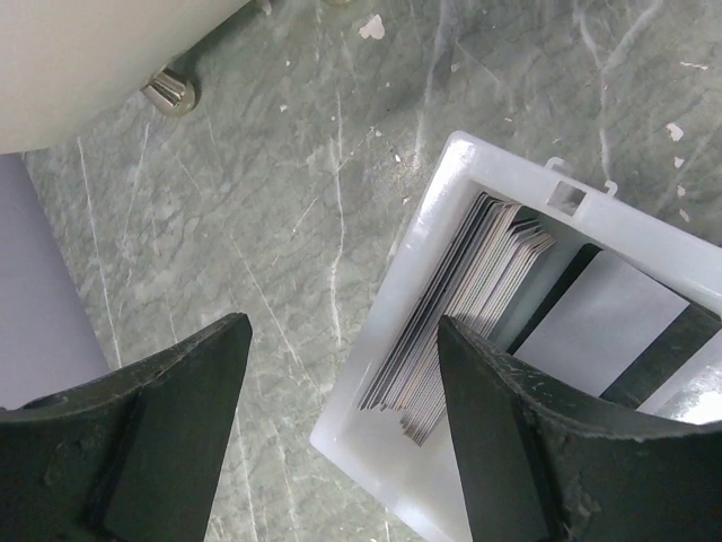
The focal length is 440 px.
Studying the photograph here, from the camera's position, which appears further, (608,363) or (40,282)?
(40,282)

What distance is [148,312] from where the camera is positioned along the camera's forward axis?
1.080 feet

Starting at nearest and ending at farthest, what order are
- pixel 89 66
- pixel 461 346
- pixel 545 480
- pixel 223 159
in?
pixel 545 480 < pixel 461 346 < pixel 89 66 < pixel 223 159

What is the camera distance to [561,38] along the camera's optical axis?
173 mm

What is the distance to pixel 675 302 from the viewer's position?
0.167 m

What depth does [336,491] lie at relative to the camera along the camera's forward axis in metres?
0.265

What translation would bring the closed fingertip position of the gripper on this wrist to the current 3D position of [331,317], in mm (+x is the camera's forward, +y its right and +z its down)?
(98, -17, 6)

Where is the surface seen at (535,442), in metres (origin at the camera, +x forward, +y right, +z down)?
(0.067, 0.027, 0.026)

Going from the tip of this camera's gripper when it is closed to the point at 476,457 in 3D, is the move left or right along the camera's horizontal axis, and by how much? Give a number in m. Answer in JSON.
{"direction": "right", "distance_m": 0.025}

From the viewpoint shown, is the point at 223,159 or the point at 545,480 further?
the point at 223,159

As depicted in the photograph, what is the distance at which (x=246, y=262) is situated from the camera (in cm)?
27.3

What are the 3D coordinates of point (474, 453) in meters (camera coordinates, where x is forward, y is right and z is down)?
(0.101, 0.026, 0.041)

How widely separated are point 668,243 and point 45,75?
0.195 metres

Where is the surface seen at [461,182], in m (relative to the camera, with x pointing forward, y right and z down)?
(0.124, 0.029, -0.026)

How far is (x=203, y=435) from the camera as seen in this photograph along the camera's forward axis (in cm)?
10.8

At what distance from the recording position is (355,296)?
0.237 meters

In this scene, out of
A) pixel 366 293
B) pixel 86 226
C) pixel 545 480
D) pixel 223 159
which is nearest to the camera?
pixel 545 480

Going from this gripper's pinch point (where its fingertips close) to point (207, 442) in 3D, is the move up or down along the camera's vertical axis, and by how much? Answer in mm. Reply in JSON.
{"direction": "down", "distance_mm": 23}

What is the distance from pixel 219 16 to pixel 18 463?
6.92 inches

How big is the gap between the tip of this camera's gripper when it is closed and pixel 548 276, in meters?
0.083

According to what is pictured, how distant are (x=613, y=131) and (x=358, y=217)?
0.118m

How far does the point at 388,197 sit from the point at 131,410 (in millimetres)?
165

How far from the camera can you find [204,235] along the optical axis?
0.287 metres

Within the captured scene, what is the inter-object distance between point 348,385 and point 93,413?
9.8cm

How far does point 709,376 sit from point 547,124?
0.115 m

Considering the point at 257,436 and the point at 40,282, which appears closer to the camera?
the point at 257,436

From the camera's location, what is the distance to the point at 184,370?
0.097m
